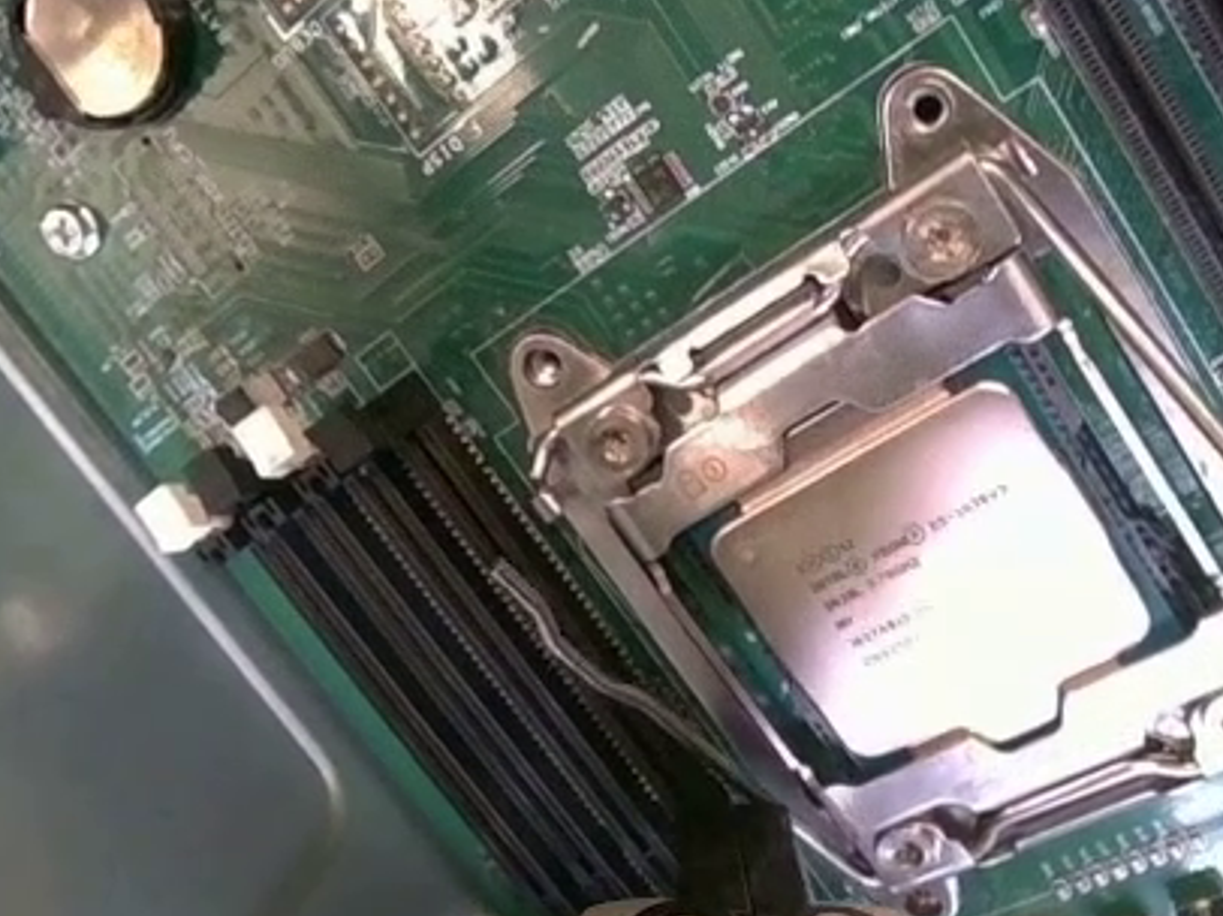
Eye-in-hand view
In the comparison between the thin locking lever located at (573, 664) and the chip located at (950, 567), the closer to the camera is the chip.
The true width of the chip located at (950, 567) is 1.6 in.
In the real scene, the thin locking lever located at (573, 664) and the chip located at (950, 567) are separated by 2.2 in, point to point.
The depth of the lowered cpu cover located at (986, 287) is 5.1 in.
